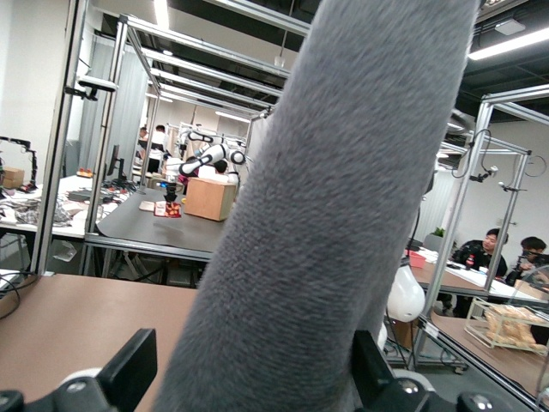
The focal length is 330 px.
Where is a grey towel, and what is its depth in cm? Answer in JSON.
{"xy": [334, 215], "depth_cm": 11.3}
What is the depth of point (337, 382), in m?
0.124
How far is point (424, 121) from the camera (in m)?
0.118
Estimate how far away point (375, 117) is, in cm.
11.2
